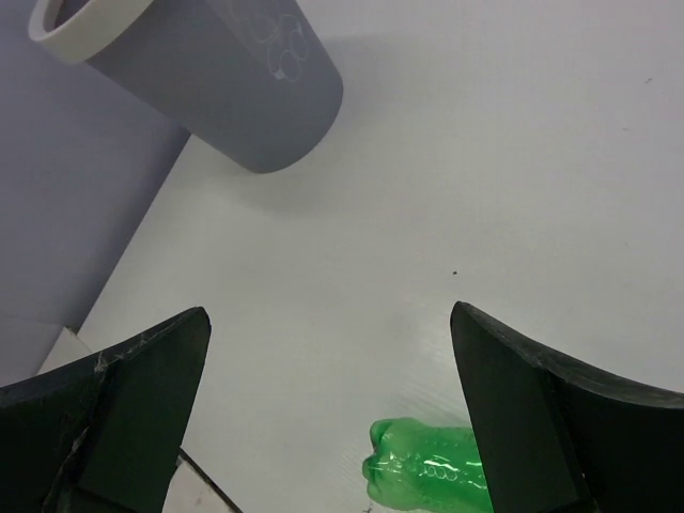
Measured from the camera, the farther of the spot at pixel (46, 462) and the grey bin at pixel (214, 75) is the grey bin at pixel (214, 75).
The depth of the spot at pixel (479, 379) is 11.8 cm.
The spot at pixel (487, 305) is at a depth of 35.4 cm.
